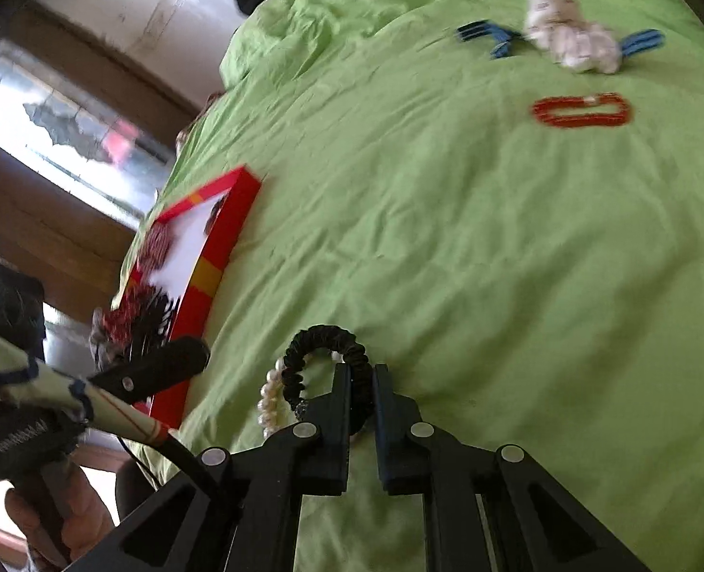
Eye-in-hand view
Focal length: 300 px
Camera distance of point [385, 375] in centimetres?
10.9 cm

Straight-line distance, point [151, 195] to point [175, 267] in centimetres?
93.0 cm

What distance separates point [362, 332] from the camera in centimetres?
14.3 cm

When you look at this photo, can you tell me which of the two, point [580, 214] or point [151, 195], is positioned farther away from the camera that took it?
Point [151, 195]

